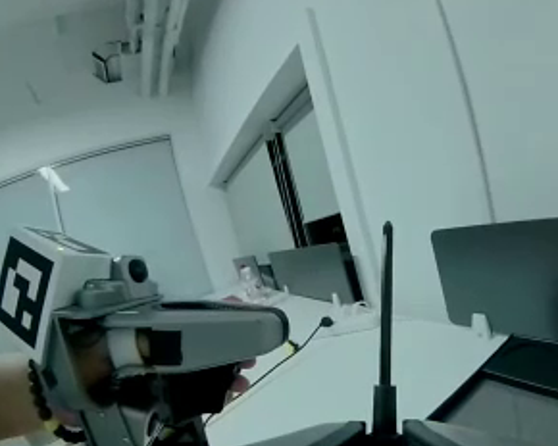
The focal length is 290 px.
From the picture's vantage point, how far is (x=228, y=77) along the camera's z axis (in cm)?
197.7

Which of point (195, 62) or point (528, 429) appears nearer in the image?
point (528, 429)

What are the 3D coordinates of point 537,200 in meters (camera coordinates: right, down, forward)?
(0.499, -0.070, 0.431)

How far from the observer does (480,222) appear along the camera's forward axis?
56.3 cm

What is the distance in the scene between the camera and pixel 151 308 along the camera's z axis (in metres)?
0.199

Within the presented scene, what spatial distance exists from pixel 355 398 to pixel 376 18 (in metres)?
0.973

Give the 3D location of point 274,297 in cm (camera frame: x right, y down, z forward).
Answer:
(-3.8, 41.4, 165.4)

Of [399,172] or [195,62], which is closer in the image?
[399,172]

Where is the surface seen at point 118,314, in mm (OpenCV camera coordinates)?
(-104, 52, 181)

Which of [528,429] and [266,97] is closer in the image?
[528,429]

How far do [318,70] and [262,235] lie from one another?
152.2 cm

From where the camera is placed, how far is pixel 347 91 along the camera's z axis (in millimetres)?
920

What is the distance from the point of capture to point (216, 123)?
243.4 cm

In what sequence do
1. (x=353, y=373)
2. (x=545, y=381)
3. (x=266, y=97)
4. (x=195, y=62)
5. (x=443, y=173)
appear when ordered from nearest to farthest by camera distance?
(x=545, y=381) < (x=353, y=373) < (x=443, y=173) < (x=266, y=97) < (x=195, y=62)

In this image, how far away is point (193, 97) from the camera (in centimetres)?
312.7

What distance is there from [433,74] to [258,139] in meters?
1.531

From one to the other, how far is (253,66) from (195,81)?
1.634 m

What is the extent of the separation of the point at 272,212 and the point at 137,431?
192.9 cm

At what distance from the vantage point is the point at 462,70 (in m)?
0.544

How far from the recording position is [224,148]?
2330 mm

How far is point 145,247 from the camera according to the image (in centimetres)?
282.4

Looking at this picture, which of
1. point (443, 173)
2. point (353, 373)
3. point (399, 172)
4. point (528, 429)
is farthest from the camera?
point (399, 172)

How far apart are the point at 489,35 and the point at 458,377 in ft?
2.300
